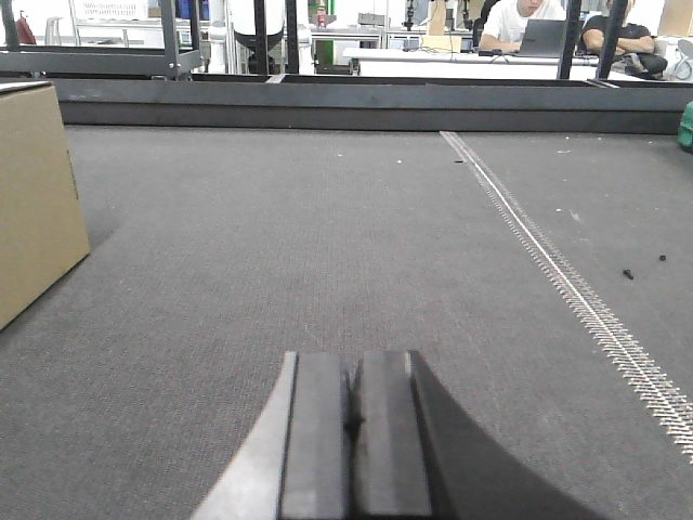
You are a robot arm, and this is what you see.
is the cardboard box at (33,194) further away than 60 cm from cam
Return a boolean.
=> False
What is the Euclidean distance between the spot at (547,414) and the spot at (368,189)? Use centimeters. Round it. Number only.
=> 42
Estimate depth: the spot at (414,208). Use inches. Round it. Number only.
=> 24
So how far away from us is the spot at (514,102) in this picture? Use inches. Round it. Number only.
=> 38
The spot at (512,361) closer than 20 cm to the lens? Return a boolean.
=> False
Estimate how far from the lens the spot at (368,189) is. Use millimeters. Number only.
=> 683
